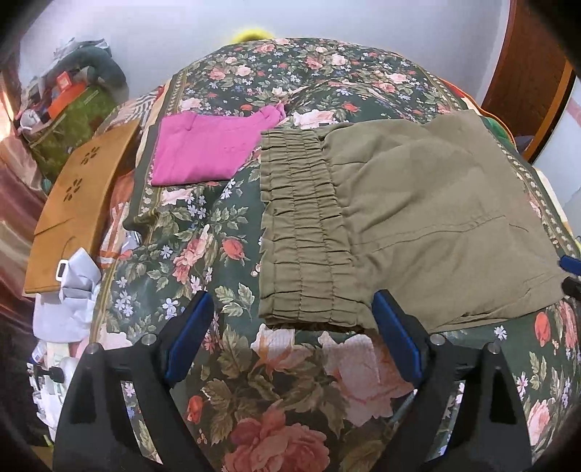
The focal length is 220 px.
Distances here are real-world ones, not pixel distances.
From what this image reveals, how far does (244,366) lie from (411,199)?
0.486 ft

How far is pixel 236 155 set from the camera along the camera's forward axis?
33.9 cm

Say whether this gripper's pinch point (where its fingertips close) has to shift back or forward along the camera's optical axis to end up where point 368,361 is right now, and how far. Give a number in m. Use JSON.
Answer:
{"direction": "back", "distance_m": 0.033}

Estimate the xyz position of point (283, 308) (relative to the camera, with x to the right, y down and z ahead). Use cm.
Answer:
(-0.5, 3.8, 10.9)

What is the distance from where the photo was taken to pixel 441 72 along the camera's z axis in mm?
1174

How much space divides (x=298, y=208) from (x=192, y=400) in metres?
0.158

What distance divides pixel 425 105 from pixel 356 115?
0.264 metres

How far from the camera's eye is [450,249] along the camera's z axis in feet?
0.362

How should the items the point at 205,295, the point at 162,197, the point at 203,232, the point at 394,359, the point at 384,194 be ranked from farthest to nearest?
the point at 162,197 > the point at 203,232 > the point at 384,194 > the point at 205,295 > the point at 394,359

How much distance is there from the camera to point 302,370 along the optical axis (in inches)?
4.01

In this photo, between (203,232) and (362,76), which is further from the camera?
(362,76)

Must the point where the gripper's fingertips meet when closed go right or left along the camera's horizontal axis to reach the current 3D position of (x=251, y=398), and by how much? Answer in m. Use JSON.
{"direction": "left", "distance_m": 0.022}

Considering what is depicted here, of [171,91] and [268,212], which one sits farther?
[171,91]

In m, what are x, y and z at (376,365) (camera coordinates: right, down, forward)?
(0.043, 0.068, 0.094)

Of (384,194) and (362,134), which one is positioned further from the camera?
(362,134)

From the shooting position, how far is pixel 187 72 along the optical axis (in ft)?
1.525

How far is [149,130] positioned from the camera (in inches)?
14.35

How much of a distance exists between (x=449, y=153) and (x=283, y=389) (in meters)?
0.212

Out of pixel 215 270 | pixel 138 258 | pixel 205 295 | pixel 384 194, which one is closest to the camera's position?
pixel 205 295

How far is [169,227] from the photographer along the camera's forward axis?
258mm

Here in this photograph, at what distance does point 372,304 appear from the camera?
0.105 metres

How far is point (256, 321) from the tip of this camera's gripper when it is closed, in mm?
30

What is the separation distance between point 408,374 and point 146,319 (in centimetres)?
24.4

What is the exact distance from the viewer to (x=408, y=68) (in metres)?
0.417

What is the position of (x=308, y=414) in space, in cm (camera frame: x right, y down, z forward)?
(0.8, 8.7, 8.1)

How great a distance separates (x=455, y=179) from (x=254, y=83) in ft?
1.681

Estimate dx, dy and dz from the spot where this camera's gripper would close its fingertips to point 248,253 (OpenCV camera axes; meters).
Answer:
(-0.033, -0.020, 0.036)
